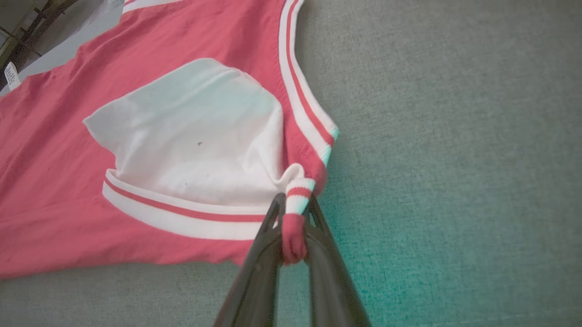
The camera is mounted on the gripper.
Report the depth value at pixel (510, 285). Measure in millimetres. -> 95mm.
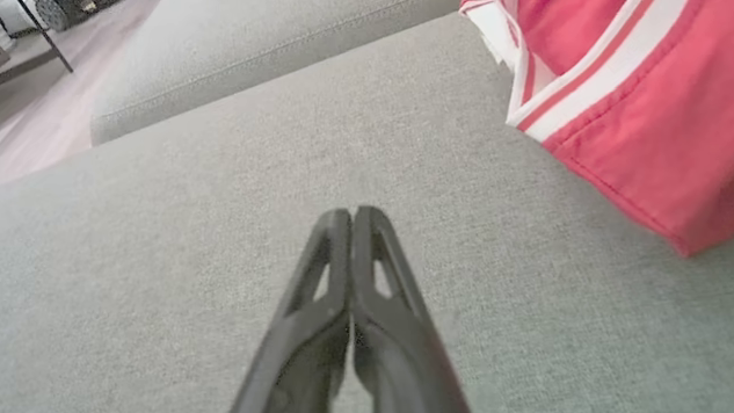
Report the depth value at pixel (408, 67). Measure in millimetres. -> 391mm.
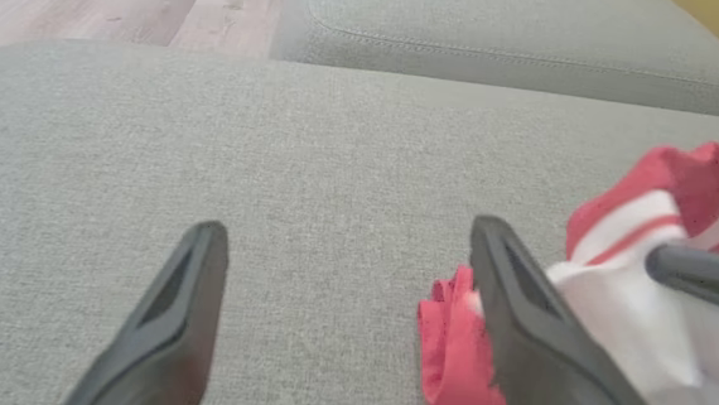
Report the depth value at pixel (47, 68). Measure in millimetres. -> 409mm.
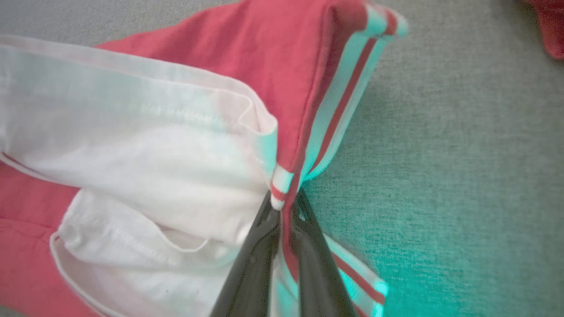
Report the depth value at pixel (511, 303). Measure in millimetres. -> 73mm.
